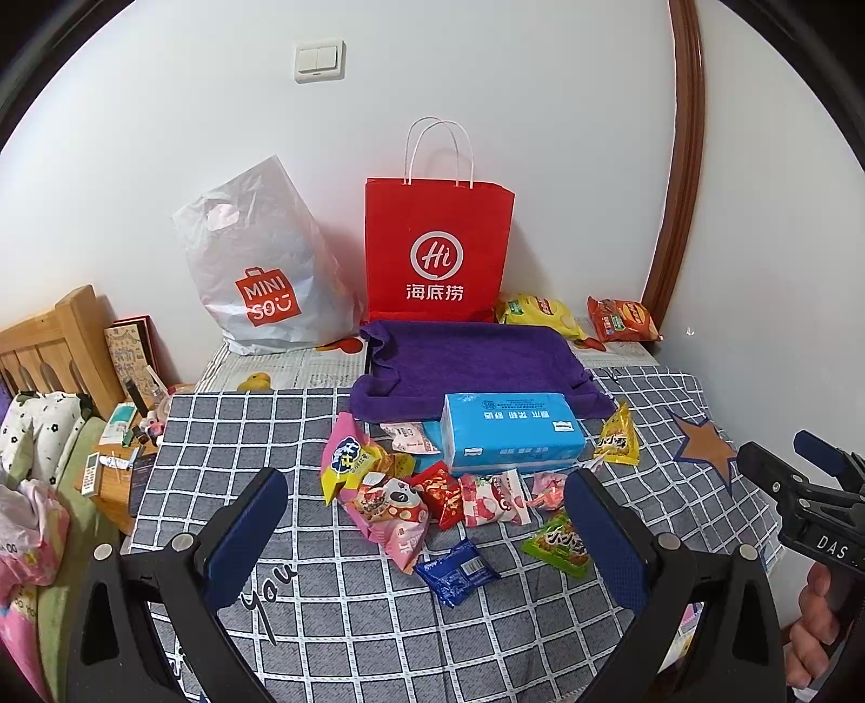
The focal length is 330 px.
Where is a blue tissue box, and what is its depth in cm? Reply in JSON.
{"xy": [491, 433], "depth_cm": 34.3}
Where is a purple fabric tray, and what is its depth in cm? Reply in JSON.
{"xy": [419, 362], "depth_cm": 52.9}
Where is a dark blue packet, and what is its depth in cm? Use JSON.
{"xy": [454, 575], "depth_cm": 24.9}
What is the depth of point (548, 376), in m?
0.517
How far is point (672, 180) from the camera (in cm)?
52.5
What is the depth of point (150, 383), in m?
0.606
